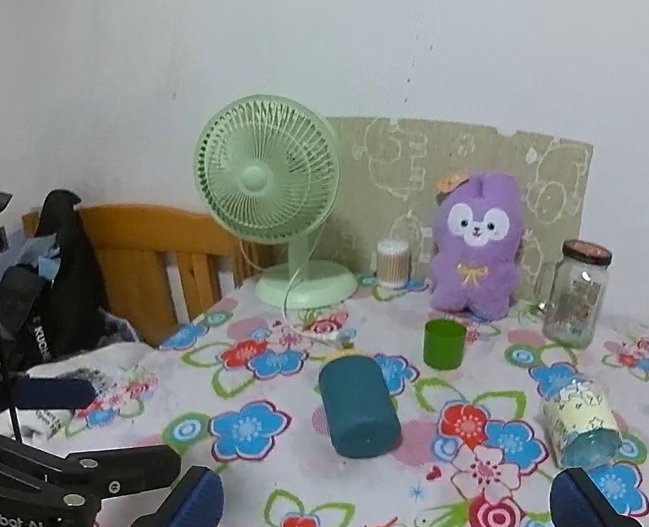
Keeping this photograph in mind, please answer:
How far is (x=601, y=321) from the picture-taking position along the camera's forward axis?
57.3 cm

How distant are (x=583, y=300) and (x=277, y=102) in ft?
1.559

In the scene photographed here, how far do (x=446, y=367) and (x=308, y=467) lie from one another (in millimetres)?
216

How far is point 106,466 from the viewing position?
0.132 m

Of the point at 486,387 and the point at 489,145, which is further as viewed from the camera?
the point at 489,145

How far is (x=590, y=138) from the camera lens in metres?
0.537

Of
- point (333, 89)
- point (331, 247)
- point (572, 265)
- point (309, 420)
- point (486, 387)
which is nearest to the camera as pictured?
point (309, 420)

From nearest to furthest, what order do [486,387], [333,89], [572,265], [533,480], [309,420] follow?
1. [533,480]
2. [309,420]
3. [486,387]
4. [572,265]
5. [333,89]

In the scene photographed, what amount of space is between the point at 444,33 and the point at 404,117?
160 mm

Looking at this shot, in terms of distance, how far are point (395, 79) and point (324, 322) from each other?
1.337 feet

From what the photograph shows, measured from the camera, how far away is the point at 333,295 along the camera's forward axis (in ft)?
2.185

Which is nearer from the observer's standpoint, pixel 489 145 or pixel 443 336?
pixel 443 336

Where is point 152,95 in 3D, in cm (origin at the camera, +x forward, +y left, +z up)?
(83.8, 38.8, 39.1)

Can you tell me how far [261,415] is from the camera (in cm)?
41.7

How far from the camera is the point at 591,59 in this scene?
49.6 centimetres

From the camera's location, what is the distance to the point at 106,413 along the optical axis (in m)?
0.428

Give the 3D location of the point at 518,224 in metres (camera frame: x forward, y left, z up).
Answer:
(0.576, -0.281, 0.068)

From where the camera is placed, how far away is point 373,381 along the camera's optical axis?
38.3 centimetres

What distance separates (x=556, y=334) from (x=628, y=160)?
30.7 cm

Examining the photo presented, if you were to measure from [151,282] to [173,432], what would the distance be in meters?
0.656

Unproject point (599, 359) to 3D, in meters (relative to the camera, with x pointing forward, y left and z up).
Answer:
(0.474, -0.374, -0.117)

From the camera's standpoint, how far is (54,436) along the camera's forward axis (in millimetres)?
388

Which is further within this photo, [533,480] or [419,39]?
[419,39]
